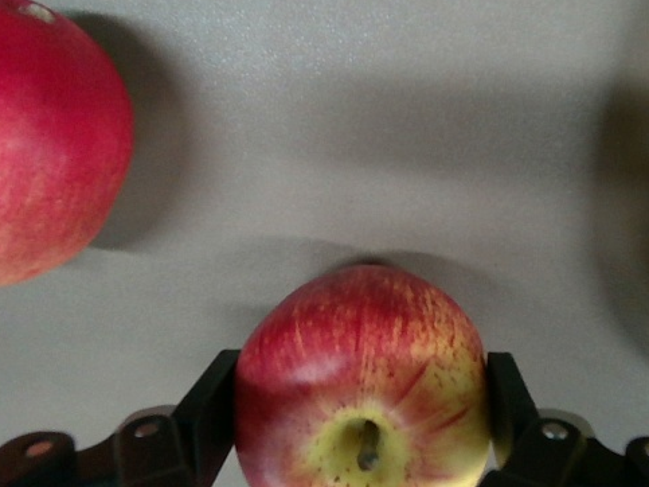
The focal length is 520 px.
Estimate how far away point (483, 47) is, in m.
0.169
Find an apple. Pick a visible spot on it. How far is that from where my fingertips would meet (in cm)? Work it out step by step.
Where the fingertips would meet: at (365, 389), depth ~ 16.4 cm
Apple: at (362, 405), depth ~ 12.7 cm
Ahead = object depth - fingertip depth = 12.7 - 16.4 = -3.7 cm
Right of the fingertips ~ 0.2 cm
Down from the fingertips ~ -1.0 cm
Distance = sqrt(ahead**2 + right**2 + down**2) = sqrt((-3.7)**2 + 0.2**2 + (-1.0)**2) = 3.8 cm
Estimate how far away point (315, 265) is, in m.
0.186
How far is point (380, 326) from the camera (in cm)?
13.3
